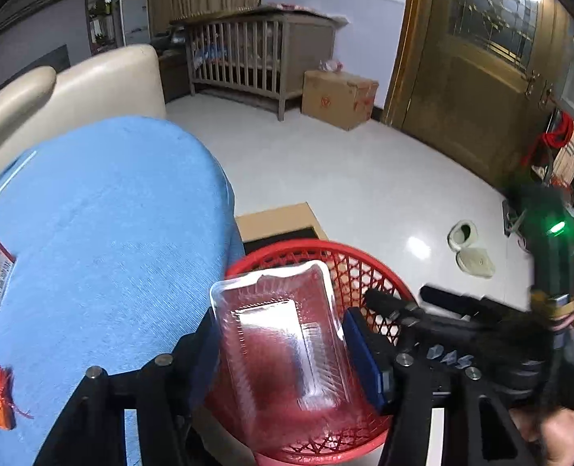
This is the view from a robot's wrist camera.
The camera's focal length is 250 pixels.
Between the cardboard carton at column 339, row 96 and the blue table at column 100, row 229, which is at greater depth? Return JSON.
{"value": "cardboard carton"}
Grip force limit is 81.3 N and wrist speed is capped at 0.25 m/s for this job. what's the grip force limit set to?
The grip force limit is 81.3 N.
Please report the distance between the lens and the crib at column 258, row 52. Use cm. Return JSON.
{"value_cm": 149}
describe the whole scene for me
A black robotic gripper holds a clear bag with reddish contents over a red mesh basket on a shiny light floor, next to a blue-topped table. Behind it are a cardboard box, a slatted wooden crib and a brown door with a glass panel. A pair of light-coloured shoes sits on the floor to the right.
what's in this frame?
A black gripper is holding a clear plastic bag with a reddish item and a white label inside, above a red mesh basket beside a blue table.
